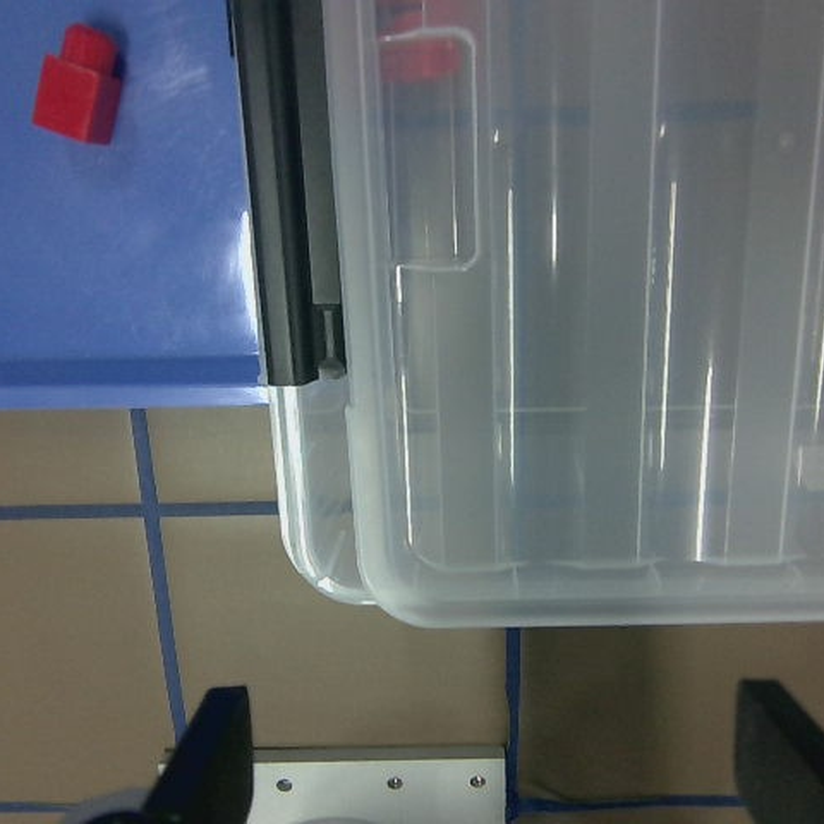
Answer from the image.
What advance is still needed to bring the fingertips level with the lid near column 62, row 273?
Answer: The lid near column 62, row 273 is 0.332 m ahead.
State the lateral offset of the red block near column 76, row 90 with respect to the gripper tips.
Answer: 0.201 m left, roughly.
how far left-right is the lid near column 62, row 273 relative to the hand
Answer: 0.235 m left.
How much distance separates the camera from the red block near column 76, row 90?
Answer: About 0.424 m from the camera.
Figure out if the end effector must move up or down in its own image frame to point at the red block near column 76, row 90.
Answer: The gripper should go up.
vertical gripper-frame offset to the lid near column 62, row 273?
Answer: Go 0.106 m up.
